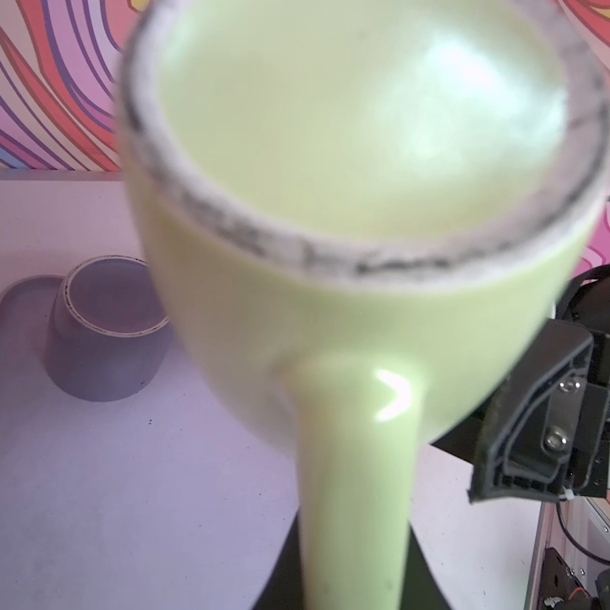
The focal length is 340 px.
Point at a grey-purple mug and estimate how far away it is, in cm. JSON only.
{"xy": [105, 338], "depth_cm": 24.0}
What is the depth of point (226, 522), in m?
0.29
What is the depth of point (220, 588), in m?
0.26
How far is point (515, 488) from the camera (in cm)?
13.1
